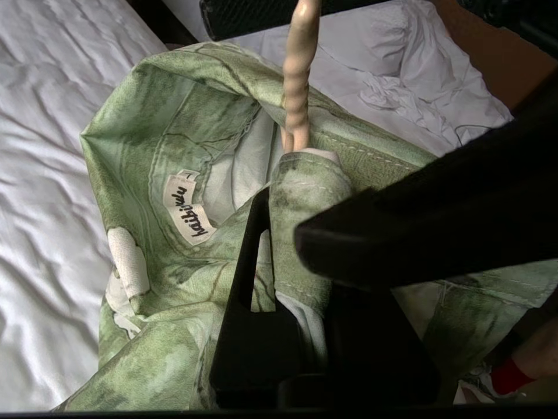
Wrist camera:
Checking: how far is pixel (439, 69) from my camera right now? Tell me briefly.
Answer:
Looks like 1253 mm.
Tell me how much more distant the red sock at (509, 377) is than pixel (69, 120). Tell me briefly.
Answer:
Looks like 615 mm.
Checking: how far is pixel (414, 49) from the red sock at (509, 377)? Answer in a sentence.
Answer:
I'd say 1071 mm.
From where this photo was taken, how far away is pixel (414, 49)? Tell me briefly.
Answer:
About 1220 mm.
Which one is closer to the lens, pixel (106, 265) or pixel (95, 94), in this image? Answer in a sentence.
Answer:
Pixel (106, 265) sits closer.
What's the range from the camera to pixel (5, 201)? Answer in a sentence.
Answer:
I'd say 428 mm.
Estimate the distance from the camera to pixel (461, 125). Tell me briefly.
Answer:
About 1187 mm.
How far apart, point to point, are pixel (106, 265) and pixel (69, 120)? Tell me briefly.
Answer:
262 mm or so.
